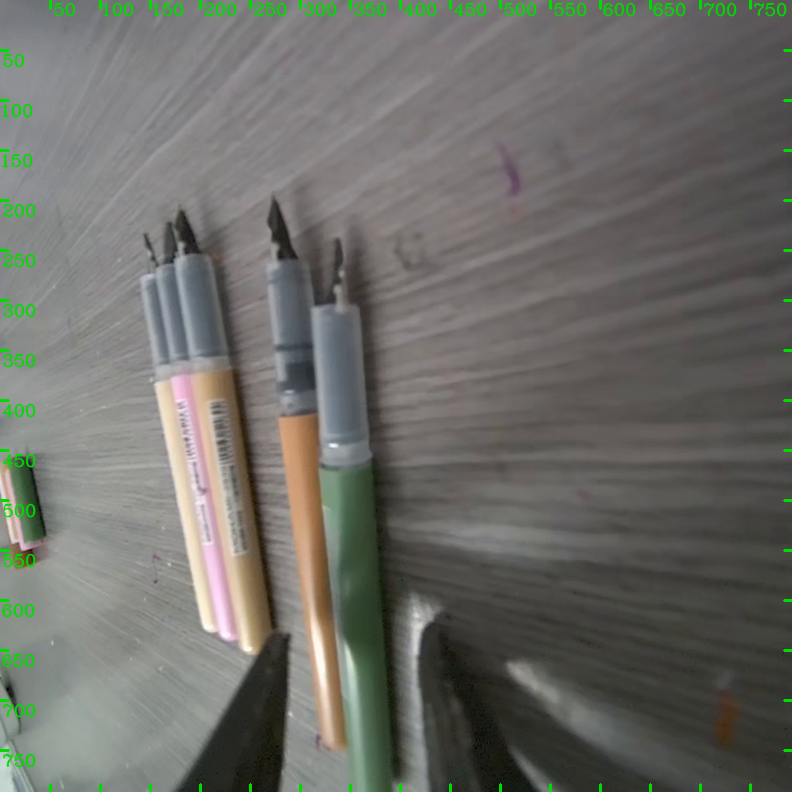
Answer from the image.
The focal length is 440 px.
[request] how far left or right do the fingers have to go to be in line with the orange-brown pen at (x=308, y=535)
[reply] 0.012 meters to the left
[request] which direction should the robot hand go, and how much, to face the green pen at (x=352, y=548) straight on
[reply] 0.001 meters to the left / 0.017 meters up
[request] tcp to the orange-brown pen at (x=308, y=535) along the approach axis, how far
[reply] 0.020 meters
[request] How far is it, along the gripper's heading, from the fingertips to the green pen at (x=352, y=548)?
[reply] 0.011 meters
